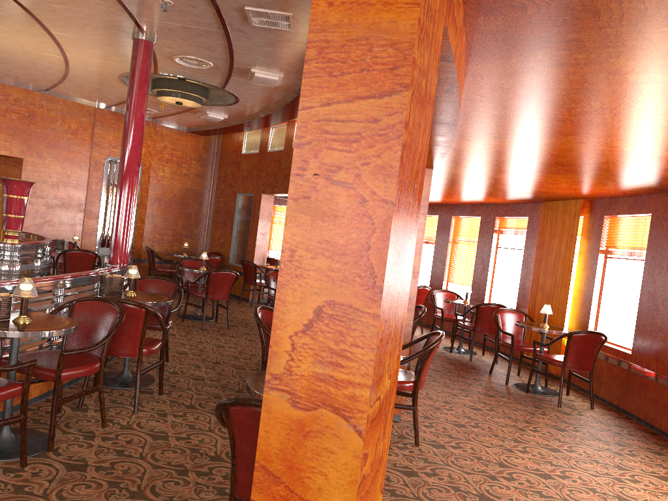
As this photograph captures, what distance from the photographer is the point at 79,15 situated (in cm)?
553

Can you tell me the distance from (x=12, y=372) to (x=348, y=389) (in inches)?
106

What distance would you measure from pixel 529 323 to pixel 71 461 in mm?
4972

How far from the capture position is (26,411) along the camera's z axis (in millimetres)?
3046

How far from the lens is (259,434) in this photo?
1.42 metres

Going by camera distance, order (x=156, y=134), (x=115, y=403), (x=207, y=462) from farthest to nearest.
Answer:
1. (x=156, y=134)
2. (x=115, y=403)
3. (x=207, y=462)

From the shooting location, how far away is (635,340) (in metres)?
5.85

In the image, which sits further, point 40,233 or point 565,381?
point 40,233

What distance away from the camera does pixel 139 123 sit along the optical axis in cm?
588

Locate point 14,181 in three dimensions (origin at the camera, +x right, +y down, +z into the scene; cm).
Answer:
(-369, -89, 669)

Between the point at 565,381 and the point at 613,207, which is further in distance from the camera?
the point at 565,381

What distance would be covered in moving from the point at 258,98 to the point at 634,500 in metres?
6.53

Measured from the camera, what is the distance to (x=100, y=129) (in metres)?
10.2

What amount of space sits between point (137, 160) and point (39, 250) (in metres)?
2.73

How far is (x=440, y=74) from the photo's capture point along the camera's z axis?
6.91 feet

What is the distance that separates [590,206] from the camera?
696cm

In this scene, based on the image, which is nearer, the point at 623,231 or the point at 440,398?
the point at 440,398

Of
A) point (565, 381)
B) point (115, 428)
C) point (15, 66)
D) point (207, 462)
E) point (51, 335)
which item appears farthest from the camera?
point (15, 66)

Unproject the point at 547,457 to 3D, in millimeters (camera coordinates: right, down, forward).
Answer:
(1576, 1469, 4268)

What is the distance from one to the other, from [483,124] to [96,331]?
2.86m

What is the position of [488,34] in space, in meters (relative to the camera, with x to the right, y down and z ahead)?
(0.59, -0.85, 2.20)

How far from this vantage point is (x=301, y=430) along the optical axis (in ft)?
4.55

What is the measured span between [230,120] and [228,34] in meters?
4.63
